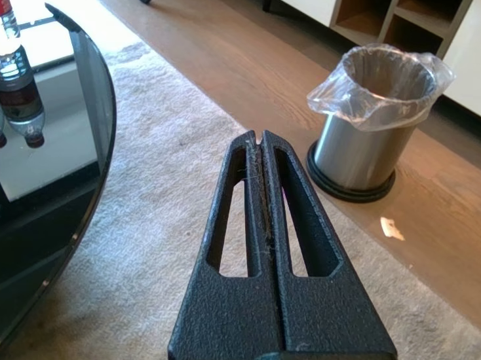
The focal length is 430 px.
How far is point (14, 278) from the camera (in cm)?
37.1
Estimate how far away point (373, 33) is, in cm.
133.6
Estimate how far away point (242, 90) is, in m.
1.327
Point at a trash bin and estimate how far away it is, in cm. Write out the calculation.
Pixel: (345, 164)
Edges: (322, 189), (401, 51)
Size in pixels = √((401 − 322)² + (189 − 51)²) = 159 px
Actual size ≈ 36.0 cm
Distance from the camera = focal length × actual size / size in pixels = 430 × 36.0 / 159 = 97.4 cm
